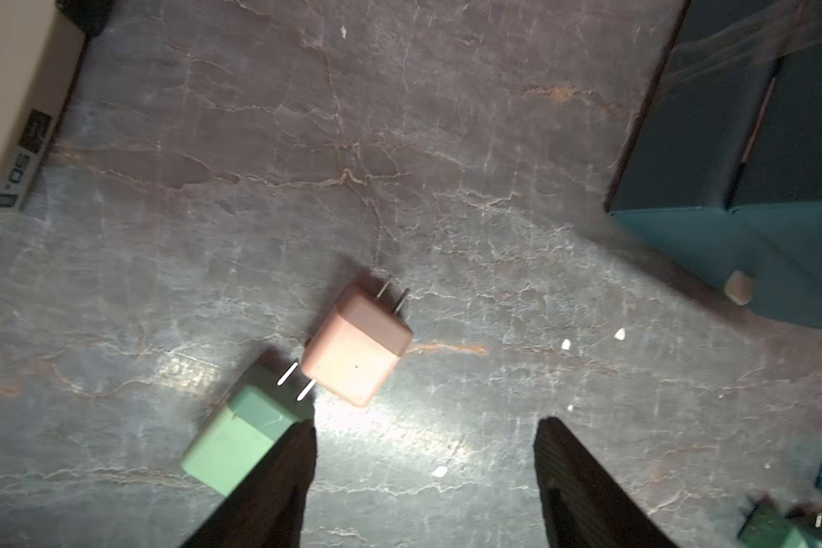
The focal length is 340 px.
[request] How much is the width of the pink plug at (x=359, y=352)? [millimetres]
[reply] Approximately 43 millimeters.
[request] distance camera the pink plug at (x=359, y=352)
[millimetres]
[reply] 172 millimeters, roughly.
